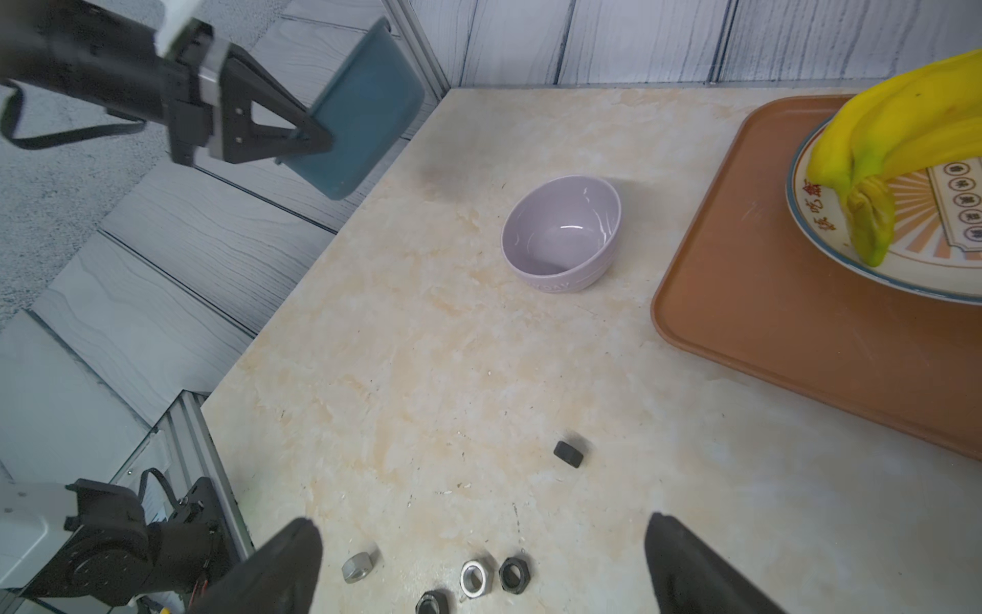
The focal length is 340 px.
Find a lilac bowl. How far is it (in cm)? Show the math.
Location: (560, 231)
Edge pixels: (551, 292), (569, 175)
Apparent size = sqrt((569 - 551)^2 + (292 - 175)^2) = 118 px
Actual size: about 11.9 cm
Depth = focal length * actual size / apparent size = 340 * 11.9 / 118 = 34.3 cm
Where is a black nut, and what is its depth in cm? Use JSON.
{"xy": [513, 574], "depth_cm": 26.9}
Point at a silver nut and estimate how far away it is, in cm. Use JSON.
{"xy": [356, 568], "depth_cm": 31.1}
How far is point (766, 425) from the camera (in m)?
0.241
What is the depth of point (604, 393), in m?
0.297
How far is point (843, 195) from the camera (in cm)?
24.8
